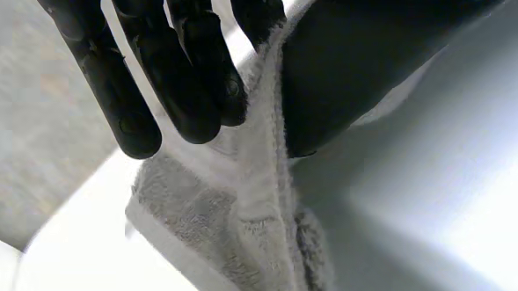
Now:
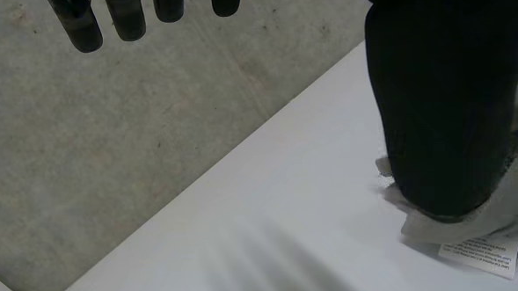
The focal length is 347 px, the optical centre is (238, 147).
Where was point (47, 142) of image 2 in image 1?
out of view
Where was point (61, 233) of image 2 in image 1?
[26, 168]
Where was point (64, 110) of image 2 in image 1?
[4, 30]
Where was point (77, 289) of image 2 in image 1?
[54, 222]
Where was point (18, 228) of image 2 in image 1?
out of view
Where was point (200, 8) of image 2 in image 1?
out of view
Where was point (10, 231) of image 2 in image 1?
out of view
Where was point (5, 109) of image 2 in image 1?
out of view
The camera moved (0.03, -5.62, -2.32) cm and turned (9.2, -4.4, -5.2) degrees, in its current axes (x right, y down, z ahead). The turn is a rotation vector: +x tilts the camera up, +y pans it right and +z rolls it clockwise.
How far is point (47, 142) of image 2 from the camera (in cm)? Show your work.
Match in image 1: out of view, so can't triangulate
Depth by eye ~ 59.6 cm
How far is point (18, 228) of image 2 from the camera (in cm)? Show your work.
Match in image 1: out of view, so can't triangulate
Depth by eye ~ 59.9 cm
